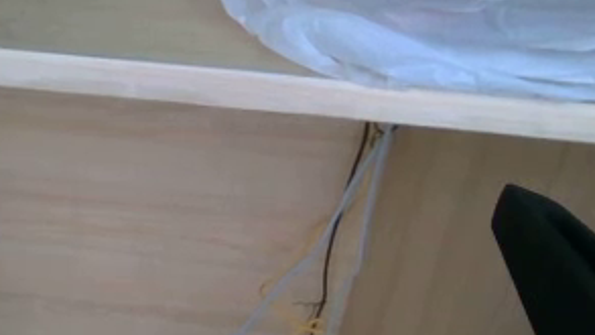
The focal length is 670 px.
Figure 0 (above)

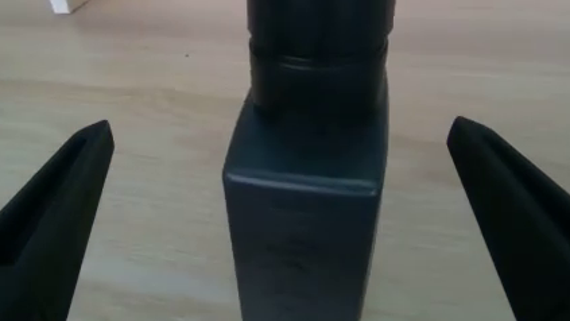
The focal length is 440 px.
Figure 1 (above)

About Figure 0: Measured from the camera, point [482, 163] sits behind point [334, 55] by 25.0 cm.
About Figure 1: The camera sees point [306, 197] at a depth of 9.1 cm.
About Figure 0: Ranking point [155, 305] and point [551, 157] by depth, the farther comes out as point [155, 305].
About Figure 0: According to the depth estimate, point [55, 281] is 90.0 cm from the camera.
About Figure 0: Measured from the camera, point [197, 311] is 93.6 cm away.
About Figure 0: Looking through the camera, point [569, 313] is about 11.3 cm away.
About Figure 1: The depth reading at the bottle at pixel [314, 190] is 9.0 cm.
